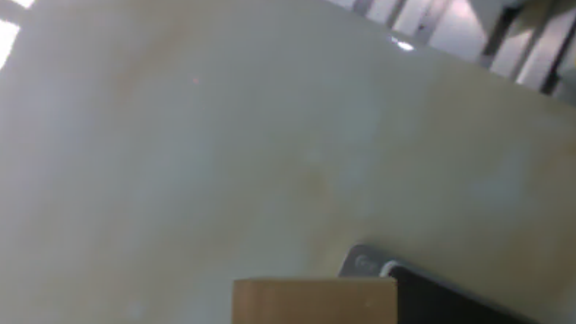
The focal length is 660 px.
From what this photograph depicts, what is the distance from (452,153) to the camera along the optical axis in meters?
0.385

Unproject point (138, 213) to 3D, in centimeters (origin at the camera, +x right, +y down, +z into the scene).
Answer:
(-8.8, 3.1, 39.6)

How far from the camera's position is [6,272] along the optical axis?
400 millimetres

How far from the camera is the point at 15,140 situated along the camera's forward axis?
401mm

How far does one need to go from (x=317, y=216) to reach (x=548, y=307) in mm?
146

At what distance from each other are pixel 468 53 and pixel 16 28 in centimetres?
26.7

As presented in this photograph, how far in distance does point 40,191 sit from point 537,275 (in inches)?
11.69

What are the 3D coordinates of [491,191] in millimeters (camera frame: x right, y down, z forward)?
(120, 18, 383)

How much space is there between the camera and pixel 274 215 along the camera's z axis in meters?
0.391

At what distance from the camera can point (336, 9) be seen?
392 millimetres

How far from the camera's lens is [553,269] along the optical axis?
1.244 ft

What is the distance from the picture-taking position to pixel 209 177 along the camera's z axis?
0.394 meters

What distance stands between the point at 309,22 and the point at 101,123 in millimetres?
136

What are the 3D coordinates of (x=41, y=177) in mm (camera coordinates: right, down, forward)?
(-145, 9, 400)

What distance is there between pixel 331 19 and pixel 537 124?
0.137 meters

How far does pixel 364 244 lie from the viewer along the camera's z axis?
380 mm

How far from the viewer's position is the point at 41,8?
1.320 ft

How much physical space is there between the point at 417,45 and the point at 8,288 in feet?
0.921
